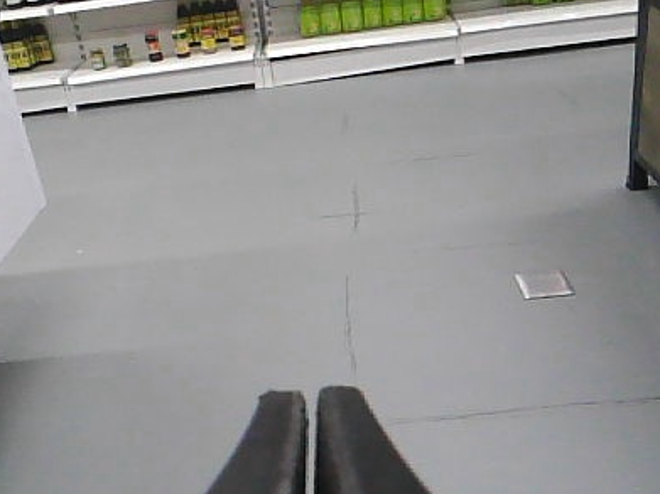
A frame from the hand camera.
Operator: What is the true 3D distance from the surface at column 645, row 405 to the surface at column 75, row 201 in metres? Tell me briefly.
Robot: Around 2.01 m.
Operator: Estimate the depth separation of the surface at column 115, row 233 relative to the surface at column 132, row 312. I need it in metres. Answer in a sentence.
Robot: It's 0.47 m deeper.
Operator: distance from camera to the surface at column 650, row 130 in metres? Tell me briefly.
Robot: Depth: 2.23 m.
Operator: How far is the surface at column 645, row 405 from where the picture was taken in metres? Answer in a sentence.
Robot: Its depth is about 1.57 m.
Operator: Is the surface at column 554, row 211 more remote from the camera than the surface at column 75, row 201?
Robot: No.
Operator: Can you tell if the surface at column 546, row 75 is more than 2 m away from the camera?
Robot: Yes.
